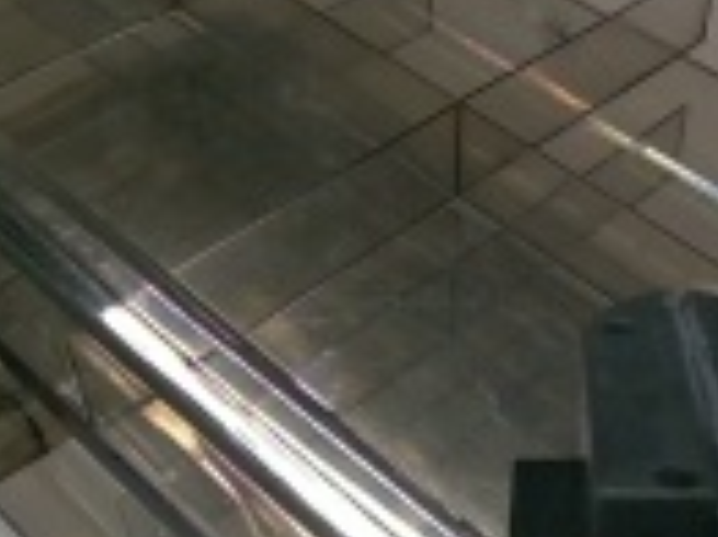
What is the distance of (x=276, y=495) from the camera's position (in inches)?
4.48

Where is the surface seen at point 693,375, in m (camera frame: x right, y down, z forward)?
(0.026, 0.008, 0.088)

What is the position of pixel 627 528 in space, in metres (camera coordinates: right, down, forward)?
(0.017, 0.016, 0.073)

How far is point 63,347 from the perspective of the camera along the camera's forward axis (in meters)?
0.149

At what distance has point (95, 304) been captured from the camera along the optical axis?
0.426ft

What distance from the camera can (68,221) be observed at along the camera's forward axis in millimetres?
139

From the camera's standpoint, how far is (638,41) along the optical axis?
0.686ft

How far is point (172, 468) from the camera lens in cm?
14.4

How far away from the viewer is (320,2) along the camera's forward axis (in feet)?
0.824

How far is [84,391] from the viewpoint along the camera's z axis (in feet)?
0.508

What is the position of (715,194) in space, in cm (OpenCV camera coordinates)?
(6.6, -1.4, 21.4)

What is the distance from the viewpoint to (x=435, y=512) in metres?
0.091
